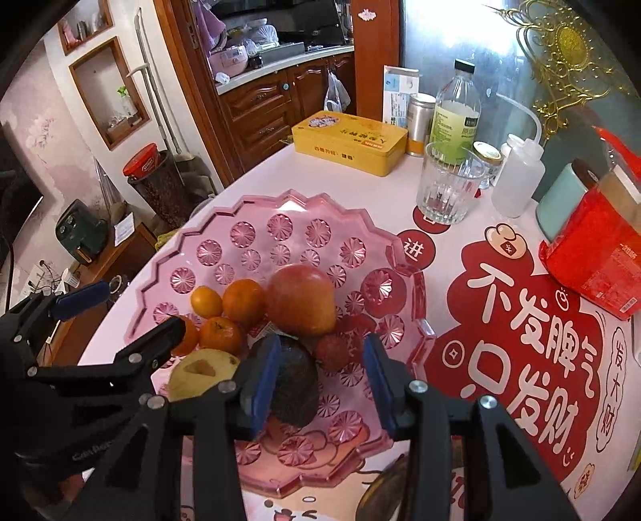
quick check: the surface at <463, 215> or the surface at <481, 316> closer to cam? The surface at <481, 316> is closest.
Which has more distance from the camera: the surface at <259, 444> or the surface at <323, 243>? The surface at <323, 243> is further away.
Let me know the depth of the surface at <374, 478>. Roughly 162 mm.
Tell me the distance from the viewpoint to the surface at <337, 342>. Roughly 199 mm.
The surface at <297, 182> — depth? Approximately 361 mm.
